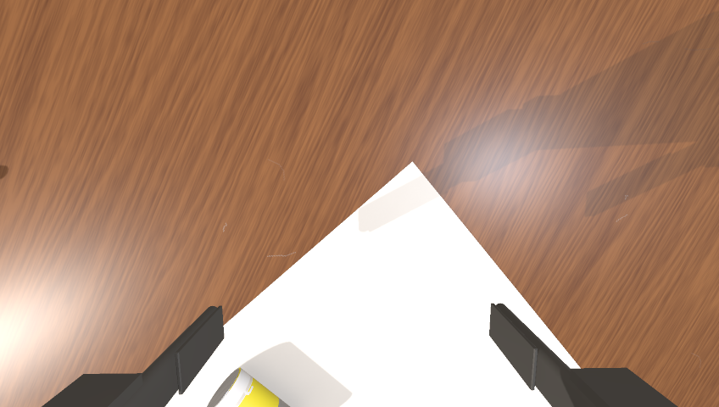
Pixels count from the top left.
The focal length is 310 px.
In this image, the depth of the spot at [26, 377] is roughly 6.8 in.
In this image, the depth of the spot at [660, 352] is roughly 8.2 in.
In this image, the depth of the spot at [13, 130] is roughly 6.1 in.
